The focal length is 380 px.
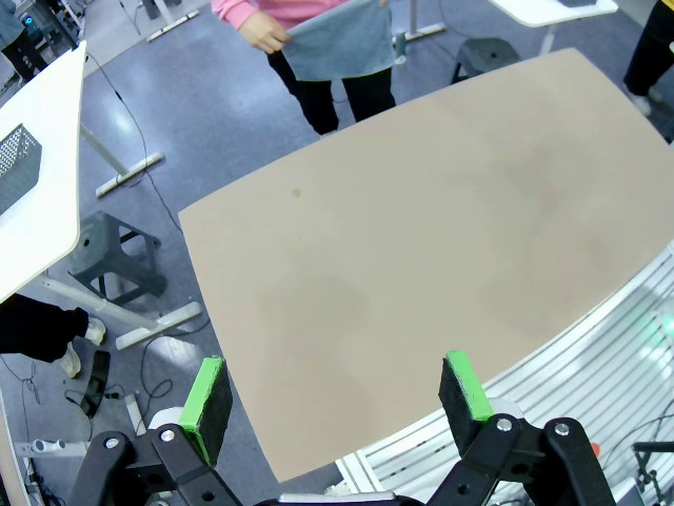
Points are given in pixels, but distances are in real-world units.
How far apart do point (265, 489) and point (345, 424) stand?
1.083m

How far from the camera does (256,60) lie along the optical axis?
2.288 m

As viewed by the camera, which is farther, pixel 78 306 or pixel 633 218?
pixel 78 306

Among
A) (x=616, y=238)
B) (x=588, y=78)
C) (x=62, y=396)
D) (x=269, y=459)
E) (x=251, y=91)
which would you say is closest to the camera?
(x=269, y=459)

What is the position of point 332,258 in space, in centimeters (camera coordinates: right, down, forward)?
(-0.7, -0.3, 71.9)

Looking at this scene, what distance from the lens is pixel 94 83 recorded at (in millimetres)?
2604

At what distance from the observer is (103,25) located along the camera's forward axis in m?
3.078

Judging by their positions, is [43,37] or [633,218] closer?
[633,218]

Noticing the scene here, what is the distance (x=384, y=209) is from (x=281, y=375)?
1.217ft

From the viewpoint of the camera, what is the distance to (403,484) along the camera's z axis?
67.2cm

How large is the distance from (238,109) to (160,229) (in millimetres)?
855

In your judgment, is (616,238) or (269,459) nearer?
(269,459)

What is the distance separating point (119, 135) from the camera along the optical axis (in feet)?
7.378

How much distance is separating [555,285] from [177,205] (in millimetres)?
1851

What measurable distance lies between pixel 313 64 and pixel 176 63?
6.582 feet

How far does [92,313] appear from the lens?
1785 millimetres

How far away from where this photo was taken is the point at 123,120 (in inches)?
90.56

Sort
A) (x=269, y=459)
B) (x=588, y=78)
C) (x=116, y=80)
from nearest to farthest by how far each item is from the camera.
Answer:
(x=269, y=459)
(x=588, y=78)
(x=116, y=80)

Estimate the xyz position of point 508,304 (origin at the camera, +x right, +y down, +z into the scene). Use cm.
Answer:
(31.1, 7.9, 64.0)

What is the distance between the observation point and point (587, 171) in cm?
71.2

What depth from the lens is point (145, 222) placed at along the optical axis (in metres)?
1.934

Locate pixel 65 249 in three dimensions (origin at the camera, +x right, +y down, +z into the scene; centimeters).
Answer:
(-71.4, -2.9, 83.6)

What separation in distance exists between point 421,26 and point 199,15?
1.910m
